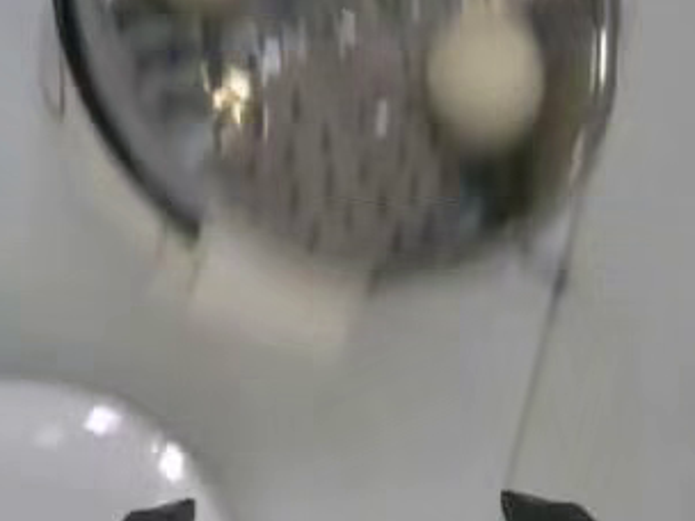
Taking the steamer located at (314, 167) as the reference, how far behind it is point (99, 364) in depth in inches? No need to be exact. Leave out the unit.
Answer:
3
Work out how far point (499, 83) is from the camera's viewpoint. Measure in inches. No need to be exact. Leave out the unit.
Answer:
18
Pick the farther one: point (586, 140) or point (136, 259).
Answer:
point (136, 259)
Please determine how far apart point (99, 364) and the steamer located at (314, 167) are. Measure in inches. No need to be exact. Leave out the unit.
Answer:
8
